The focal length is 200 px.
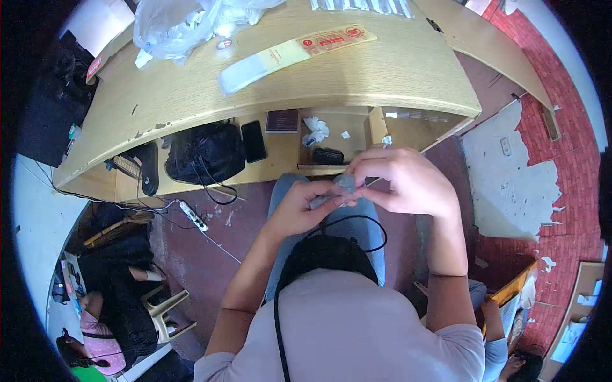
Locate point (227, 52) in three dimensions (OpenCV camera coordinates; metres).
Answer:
(-0.153, -0.250, 0.248)

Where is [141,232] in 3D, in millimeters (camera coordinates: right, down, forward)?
(-1420, 306, 1106)

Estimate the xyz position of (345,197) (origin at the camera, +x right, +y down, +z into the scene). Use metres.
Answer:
(0.048, 0.002, 0.301)

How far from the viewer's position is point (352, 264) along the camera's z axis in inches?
16.62

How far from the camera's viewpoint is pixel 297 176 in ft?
2.188

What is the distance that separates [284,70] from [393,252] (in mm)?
1209

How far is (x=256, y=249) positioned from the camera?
30.3cm

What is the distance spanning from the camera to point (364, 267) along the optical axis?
0.425 metres

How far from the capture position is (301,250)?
1.399 ft

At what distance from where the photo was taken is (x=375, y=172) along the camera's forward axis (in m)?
0.228

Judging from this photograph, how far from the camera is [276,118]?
2.420ft

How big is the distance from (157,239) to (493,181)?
2635mm

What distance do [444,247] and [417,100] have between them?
23.2 centimetres

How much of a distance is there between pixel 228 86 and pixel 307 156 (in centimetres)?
48.2

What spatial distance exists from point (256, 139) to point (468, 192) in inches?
66.27

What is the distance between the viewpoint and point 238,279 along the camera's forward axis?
30.6 cm

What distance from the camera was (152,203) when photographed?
1.099 m
